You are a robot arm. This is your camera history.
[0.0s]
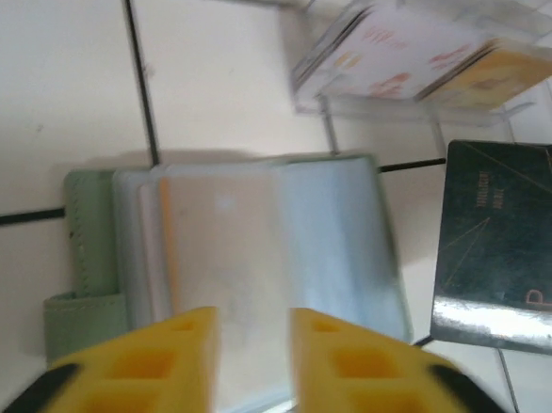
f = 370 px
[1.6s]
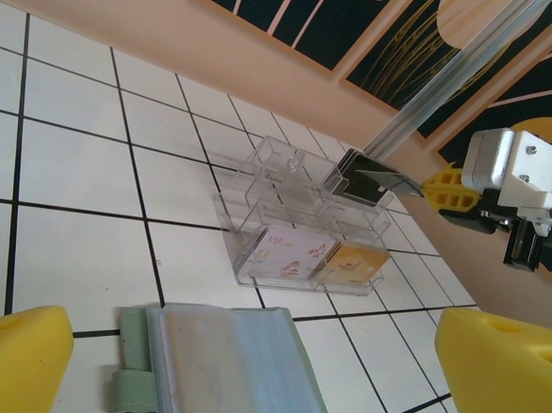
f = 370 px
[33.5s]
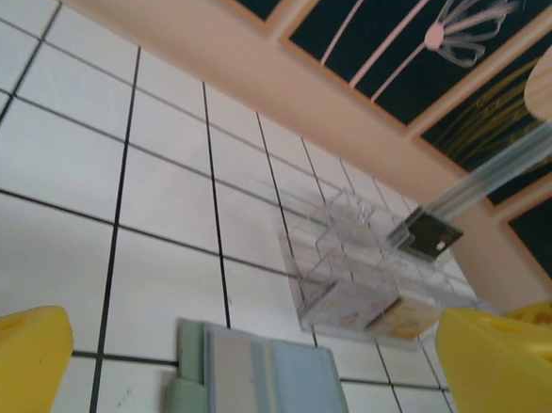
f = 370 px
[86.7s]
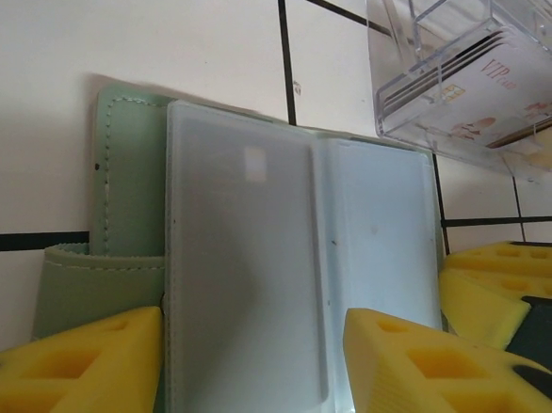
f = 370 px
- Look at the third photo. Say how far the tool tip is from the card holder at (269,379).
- 8.4 inches
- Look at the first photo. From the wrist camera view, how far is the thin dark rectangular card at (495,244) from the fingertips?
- 4.6 inches
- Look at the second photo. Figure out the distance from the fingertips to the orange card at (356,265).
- 13.8 inches
